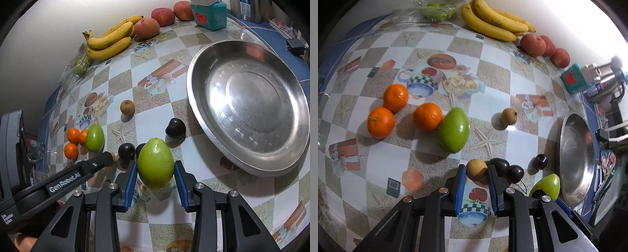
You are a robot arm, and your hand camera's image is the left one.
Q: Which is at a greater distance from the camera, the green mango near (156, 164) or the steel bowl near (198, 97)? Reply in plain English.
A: Of the green mango near (156, 164) and the steel bowl near (198, 97), the one farther from the camera is the steel bowl.
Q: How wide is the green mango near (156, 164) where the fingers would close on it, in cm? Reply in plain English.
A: The width across the green mango near (156, 164) works out to 3.4 cm.
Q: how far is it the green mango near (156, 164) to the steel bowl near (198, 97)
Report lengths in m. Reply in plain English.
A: Straight-line distance, the green mango near (156, 164) to the steel bowl near (198, 97): 0.101 m.
